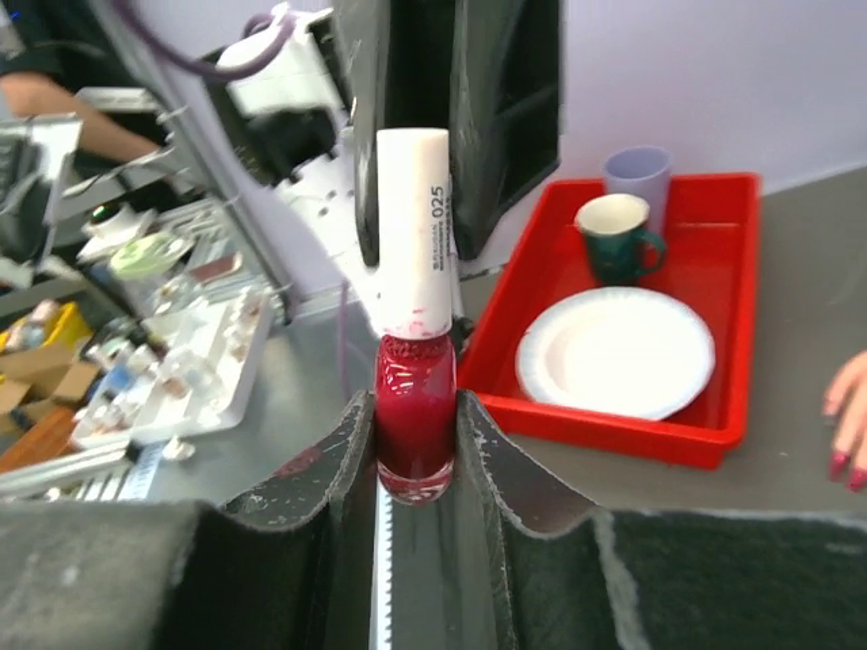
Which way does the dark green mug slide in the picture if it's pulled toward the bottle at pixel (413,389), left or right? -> left
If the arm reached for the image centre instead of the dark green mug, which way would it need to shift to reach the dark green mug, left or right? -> right
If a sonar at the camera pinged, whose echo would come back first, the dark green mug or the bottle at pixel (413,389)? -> the bottle
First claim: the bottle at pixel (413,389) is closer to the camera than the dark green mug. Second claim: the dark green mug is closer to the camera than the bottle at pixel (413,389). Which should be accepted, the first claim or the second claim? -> the first claim
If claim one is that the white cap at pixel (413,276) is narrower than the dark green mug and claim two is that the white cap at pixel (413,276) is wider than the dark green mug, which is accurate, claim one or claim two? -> claim one
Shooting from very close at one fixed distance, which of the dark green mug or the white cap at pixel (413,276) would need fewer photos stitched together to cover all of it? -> the white cap
